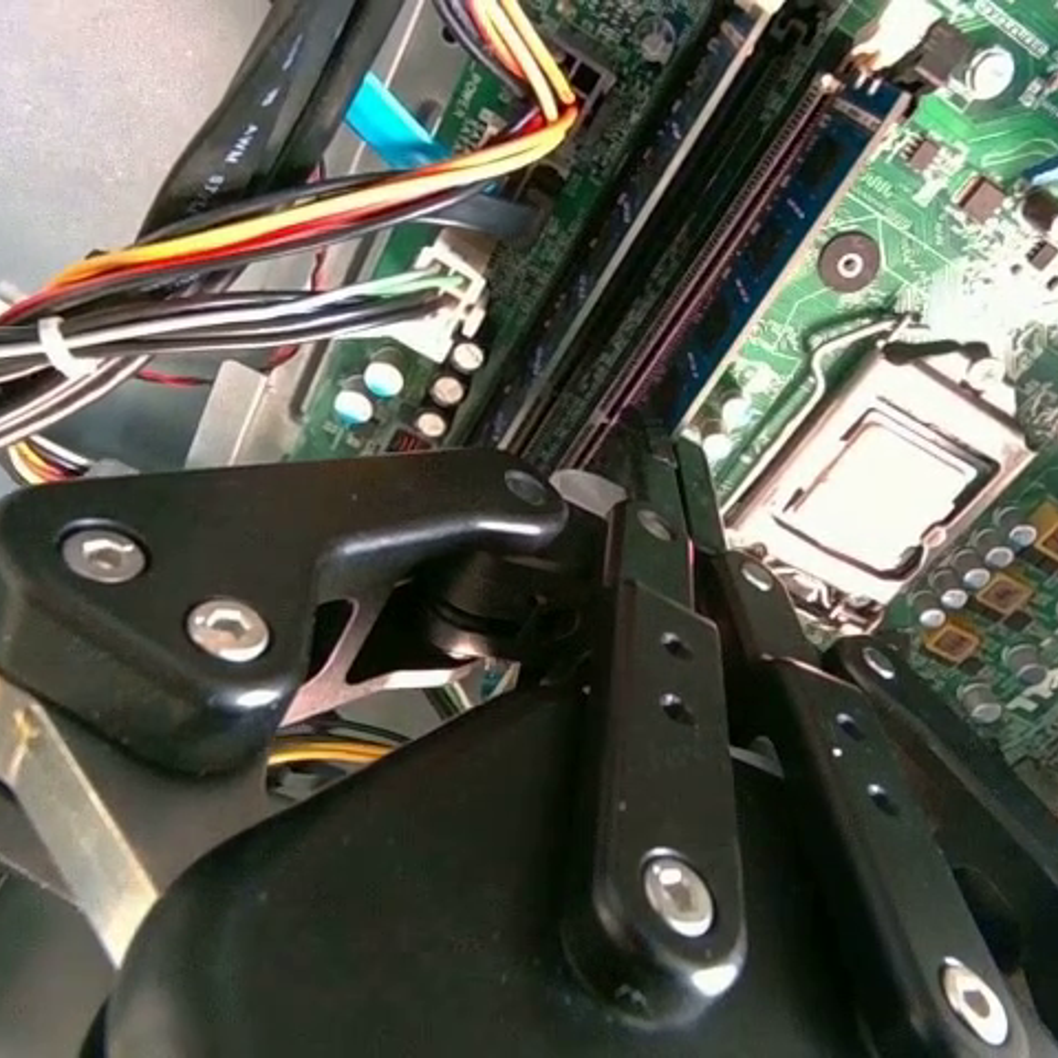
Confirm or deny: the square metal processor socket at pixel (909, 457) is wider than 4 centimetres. Yep
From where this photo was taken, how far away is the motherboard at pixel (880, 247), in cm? 16.7
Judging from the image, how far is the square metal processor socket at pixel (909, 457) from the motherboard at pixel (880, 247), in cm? 4.6
